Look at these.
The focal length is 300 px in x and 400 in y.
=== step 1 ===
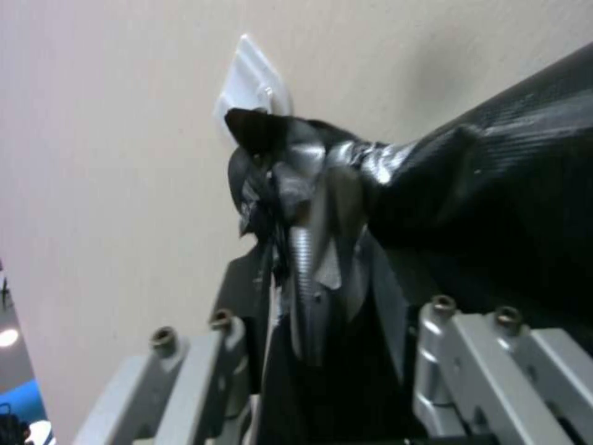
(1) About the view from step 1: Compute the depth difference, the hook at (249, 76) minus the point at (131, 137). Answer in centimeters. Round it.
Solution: about -8 centimeters
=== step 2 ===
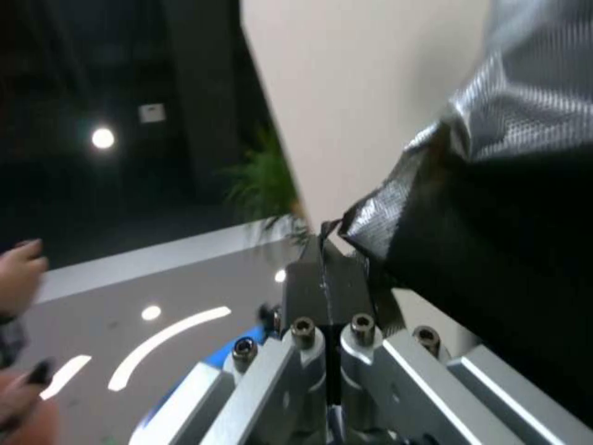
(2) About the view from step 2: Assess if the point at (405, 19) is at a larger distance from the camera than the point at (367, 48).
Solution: no
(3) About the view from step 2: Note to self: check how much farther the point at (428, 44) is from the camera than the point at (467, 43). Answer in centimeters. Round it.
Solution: about 4 centimeters
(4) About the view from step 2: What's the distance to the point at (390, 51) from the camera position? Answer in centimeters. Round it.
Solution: about 34 centimeters
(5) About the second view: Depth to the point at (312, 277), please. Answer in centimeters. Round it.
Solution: about 12 centimeters
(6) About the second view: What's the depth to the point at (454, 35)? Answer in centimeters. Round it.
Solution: about 26 centimeters
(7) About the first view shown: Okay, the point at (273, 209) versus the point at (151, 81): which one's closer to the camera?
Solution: the point at (273, 209)
